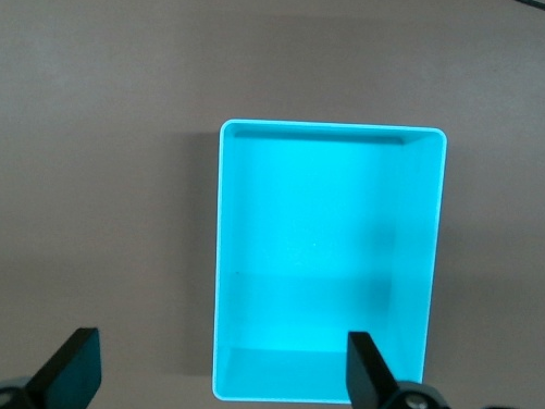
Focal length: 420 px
depth to the spot at pixel (319, 37):
0.53m
depth to the spot at pixel (7, 379):
0.58m
depth to the spot at pixel (451, 244):
0.58m
depth to the spot at pixel (458, 387):
0.61m
